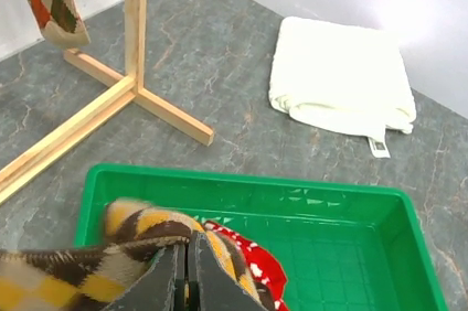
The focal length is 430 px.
[request] Can you estimate how wide the white cloth actually is (m)?
[reply] It's about 0.216 m across.
[request] Is the green tray or is the white cloth the farther one from the camera?
[reply] The white cloth is deeper.
[request] What is the depth value of the wooden rack (m)?
[reply] Around 0.591 m.
[request] how far is it the wooden rack seen at (126, 88) to the green tray seen at (347, 243)
[m]
[reply] That's roughly 0.351 m.
